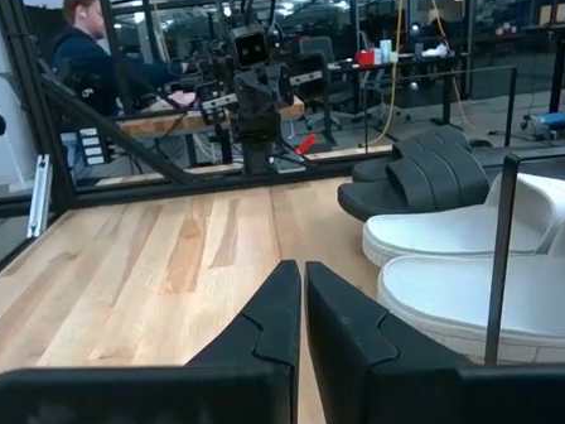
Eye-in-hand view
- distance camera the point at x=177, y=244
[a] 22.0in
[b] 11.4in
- a
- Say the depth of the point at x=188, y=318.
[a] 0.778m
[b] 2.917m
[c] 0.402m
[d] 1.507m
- c
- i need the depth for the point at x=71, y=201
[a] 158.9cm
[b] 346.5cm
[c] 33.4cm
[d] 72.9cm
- d
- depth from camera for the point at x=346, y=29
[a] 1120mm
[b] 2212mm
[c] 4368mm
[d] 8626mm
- c
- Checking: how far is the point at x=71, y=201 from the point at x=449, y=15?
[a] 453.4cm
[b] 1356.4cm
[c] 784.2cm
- a
